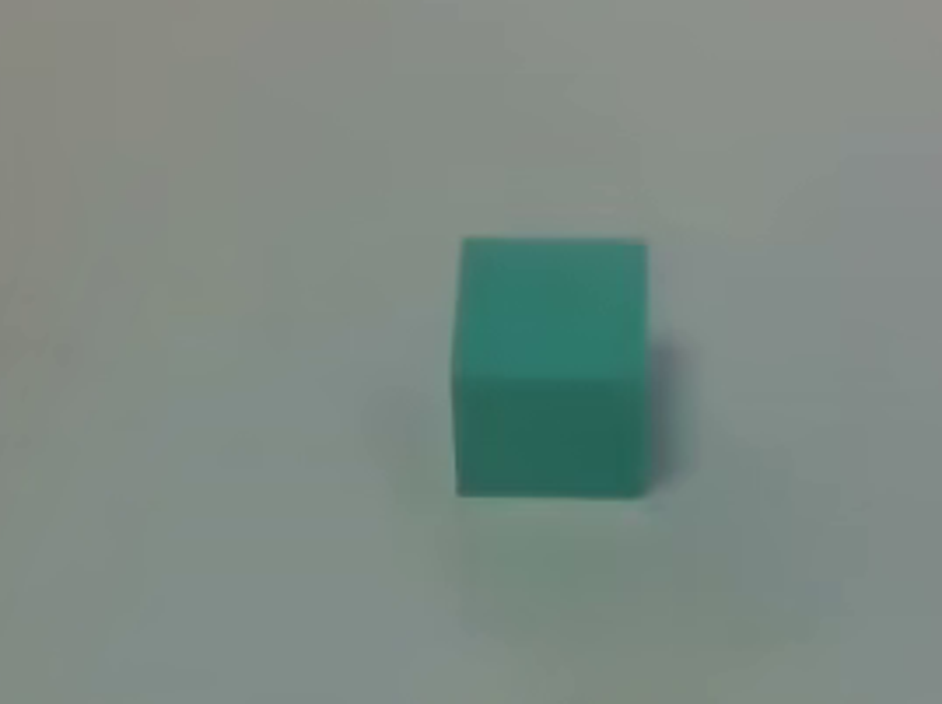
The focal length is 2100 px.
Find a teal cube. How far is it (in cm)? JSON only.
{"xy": [548, 362], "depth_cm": 43.2}
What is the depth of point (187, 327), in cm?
49.6
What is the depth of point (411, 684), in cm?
42.8
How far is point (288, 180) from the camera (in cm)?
52.6
